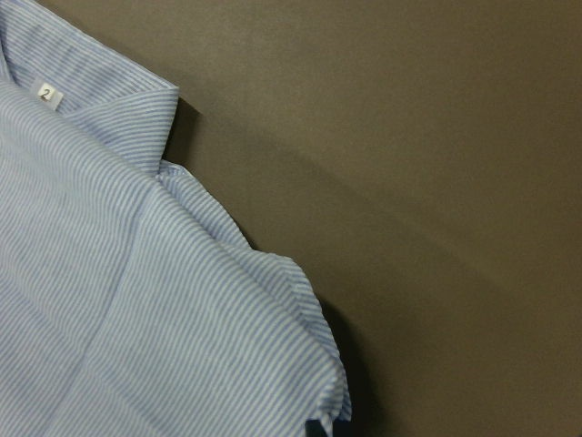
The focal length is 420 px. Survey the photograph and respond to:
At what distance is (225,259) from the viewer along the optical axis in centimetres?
18.1

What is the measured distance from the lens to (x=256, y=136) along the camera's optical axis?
21.6 cm

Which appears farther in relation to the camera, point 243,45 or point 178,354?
point 243,45

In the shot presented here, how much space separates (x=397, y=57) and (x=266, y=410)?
16.7cm

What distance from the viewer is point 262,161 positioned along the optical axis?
214 millimetres

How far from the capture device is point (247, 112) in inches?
8.59

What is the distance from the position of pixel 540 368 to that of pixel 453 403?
1.52 inches

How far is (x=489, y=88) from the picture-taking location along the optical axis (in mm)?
190

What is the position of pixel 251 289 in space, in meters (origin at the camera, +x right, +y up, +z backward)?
(-0.017, -0.030, -0.174)

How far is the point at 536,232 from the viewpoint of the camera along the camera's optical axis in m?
0.18

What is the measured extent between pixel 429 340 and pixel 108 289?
0.16 meters

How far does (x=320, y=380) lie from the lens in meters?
0.16

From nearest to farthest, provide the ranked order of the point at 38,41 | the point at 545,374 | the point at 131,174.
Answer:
1. the point at 545,374
2. the point at 131,174
3. the point at 38,41

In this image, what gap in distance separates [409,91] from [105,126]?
161mm

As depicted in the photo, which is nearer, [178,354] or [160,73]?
[178,354]

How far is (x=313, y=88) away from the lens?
8.28 inches

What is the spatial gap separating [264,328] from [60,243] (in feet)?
0.42

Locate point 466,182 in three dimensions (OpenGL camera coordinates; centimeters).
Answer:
(7.8, 1.6, -18.8)

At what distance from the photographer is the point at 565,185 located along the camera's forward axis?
0.585 feet

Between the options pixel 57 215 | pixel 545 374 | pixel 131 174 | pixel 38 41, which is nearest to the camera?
pixel 545 374

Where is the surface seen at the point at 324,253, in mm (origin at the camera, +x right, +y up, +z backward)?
(15, -17, -201)

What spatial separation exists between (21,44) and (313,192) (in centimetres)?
20.2
